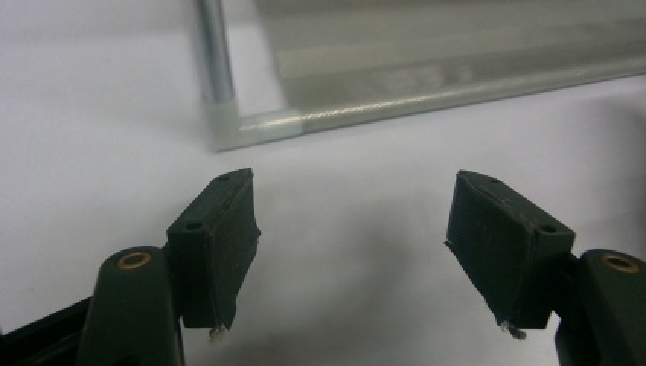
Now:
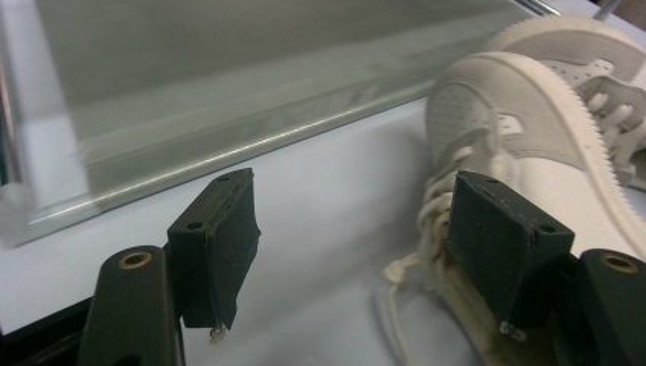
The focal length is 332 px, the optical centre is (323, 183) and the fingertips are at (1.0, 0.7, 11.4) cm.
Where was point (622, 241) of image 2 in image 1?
out of view
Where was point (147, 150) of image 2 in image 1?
[344, 75]
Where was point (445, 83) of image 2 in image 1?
out of view
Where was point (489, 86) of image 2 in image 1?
out of view
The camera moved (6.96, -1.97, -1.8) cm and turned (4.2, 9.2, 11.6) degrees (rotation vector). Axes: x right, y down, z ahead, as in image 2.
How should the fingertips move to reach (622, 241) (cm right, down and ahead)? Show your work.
Match in image 1: out of view, so can't triangulate
Estimated depth ≈ 10.1 cm
Right of the camera = (x − centre x) × depth ÷ focal length = (622 − 323) × 10.1 ÷ 332 = 9.1 cm
Down from the camera = (y − centre y) × depth ÷ focal length = (241 − 183) × 10.1 ÷ 332 = 1.8 cm
From the fingertips = (right, down, depth) − fingertips = (9.1, 1.8, 10.1) − (1.0, 0.7, 11.4) = (8.1, 1.1, -1.3) cm
Between the fingers? no
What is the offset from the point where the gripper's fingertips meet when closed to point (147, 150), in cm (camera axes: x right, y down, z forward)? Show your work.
Match in image 1: (344, 75)
Lens distortion: small
Corrected for the turn = (344, 75) rotated by (-4.2, -9.2, -11.6) degrees = (272, 104)
Parallax in x = 272 − 147 = 125 px
Pixels from centre = 272 − 323 = -51 px
Depth = (focal length × move right − pixels from centre × move ahead) ÷ parallax = (332 × 6.96 − (-51) × (-1.8)) ÷ 125 = (2310.72 − 91.8) ÷ 125 = 2218.92 ÷ 125 = 17.8 cm
Right of the camera = (x − centre x) × depth ÷ focal length = (147 − 323) × 17.8 ÷ 332 = -9.4 cm
Down from the camera = (y − centre y) × depth ÷ focal length = (150 − 183) × 17.8 ÷ 332 = -1.8 cm
From the fingertips = (right, down, depth) − fingertips = (-9.4, -1.8, 17.8) − (1.0, 0.7, 11.4) = (-10.4, -2.5, 6.4) cm
Between the fingers? no
